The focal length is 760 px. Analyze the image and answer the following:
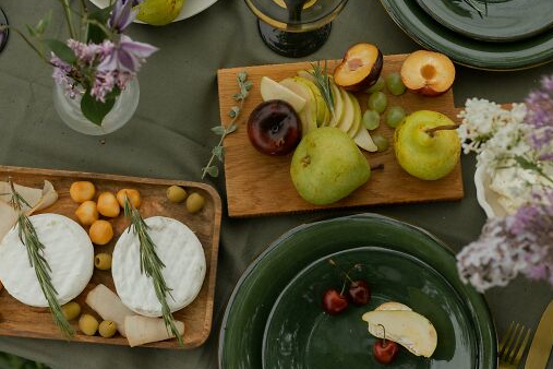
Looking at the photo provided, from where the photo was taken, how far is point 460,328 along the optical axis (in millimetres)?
1094

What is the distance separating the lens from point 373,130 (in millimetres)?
1164

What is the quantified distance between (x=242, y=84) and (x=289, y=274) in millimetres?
293

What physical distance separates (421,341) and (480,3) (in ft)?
1.65

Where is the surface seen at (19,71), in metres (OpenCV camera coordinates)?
(-0.40, -0.17, 1.19)

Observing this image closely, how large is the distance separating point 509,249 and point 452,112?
54 centimetres

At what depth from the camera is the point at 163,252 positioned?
43.5 inches

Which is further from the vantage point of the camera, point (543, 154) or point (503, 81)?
point (503, 81)

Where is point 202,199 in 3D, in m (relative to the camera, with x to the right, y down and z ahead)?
(-0.11, 0.02, 1.14)

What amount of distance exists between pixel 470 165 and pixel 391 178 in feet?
0.43

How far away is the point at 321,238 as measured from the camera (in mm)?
1092

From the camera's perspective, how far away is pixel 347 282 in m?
1.12

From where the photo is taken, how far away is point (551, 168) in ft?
2.47

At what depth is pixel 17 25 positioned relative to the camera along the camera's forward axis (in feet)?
3.90

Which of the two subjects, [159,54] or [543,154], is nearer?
[543,154]

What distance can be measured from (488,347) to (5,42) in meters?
0.85

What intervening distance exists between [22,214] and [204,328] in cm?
30

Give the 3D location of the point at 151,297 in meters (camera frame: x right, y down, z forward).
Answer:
(-0.18, 0.16, 1.10)

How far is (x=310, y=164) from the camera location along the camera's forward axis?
3.52 feet

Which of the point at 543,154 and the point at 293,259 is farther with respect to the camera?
the point at 293,259

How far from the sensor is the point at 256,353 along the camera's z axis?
3.64 ft
